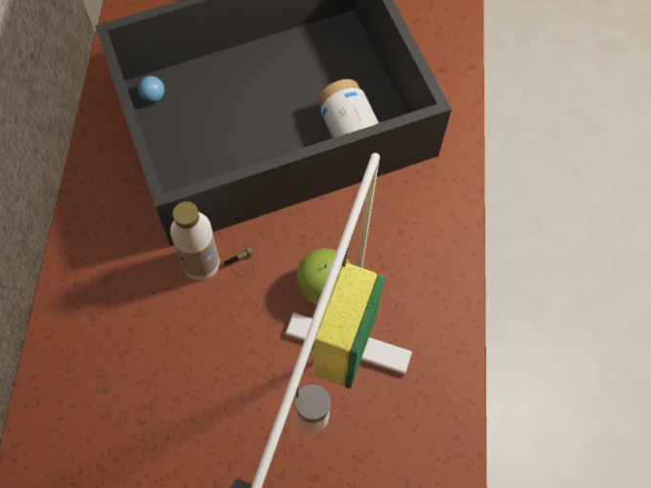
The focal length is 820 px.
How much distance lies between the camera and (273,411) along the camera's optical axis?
1.022 m

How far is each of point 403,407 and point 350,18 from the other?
0.607 metres

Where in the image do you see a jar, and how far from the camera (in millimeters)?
(345, 107), 1128 millimeters

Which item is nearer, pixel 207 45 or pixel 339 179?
pixel 339 179

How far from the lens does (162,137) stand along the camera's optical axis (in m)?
1.179

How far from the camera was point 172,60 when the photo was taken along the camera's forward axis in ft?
4.007

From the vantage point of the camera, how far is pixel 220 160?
3.825 feet

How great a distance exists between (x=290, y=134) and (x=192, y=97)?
160 mm

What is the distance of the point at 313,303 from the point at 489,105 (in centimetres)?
128.1

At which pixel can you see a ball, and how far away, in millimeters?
[150,89], 1172 millimeters

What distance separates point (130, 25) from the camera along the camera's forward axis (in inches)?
44.18

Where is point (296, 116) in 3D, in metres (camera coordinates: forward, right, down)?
(1.198, -0.042, -0.186)

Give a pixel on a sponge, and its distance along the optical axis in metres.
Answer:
[347,324], 0.628 metres

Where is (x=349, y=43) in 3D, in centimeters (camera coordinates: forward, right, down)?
(125.4, 3.6, -30.7)

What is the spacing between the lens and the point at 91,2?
2.299 meters

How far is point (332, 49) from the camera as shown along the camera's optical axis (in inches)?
49.14

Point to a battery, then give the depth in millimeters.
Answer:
(312, 408), 605 millimeters

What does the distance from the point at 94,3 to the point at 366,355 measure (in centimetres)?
166.2

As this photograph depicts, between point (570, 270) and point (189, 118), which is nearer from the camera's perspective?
point (189, 118)

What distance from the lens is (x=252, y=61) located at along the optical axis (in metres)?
1.237

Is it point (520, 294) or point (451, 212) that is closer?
point (451, 212)
